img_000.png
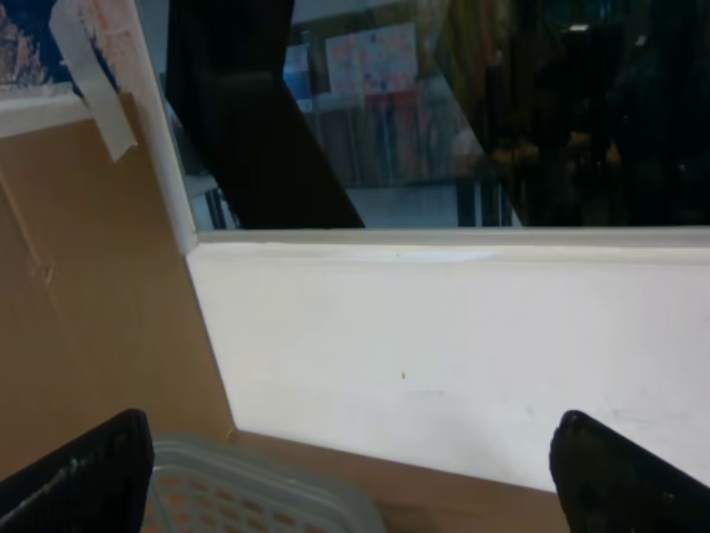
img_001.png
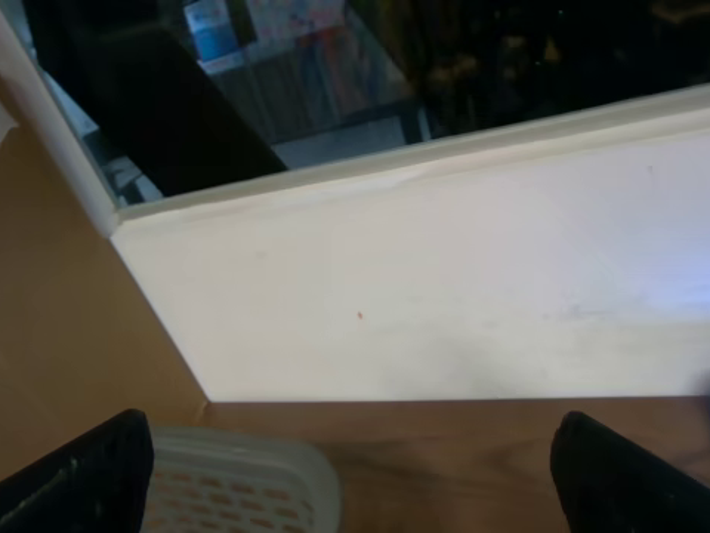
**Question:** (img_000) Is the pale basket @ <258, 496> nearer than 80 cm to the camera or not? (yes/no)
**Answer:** yes

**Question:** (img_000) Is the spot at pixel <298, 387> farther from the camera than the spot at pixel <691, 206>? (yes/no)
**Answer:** yes

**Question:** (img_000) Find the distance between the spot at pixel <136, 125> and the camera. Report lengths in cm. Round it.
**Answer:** Somewhere near 68 cm.

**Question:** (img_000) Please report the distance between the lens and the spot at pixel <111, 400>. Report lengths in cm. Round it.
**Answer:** Approximately 65 cm.

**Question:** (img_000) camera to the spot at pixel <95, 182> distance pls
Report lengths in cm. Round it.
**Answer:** Maybe 62 cm.

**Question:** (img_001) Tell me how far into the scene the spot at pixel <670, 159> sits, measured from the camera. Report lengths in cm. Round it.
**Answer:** Maybe 47 cm.

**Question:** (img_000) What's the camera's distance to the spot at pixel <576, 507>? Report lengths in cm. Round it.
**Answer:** About 9 cm.

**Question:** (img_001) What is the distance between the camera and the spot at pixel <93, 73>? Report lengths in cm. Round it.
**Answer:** 62 cm, roughly.

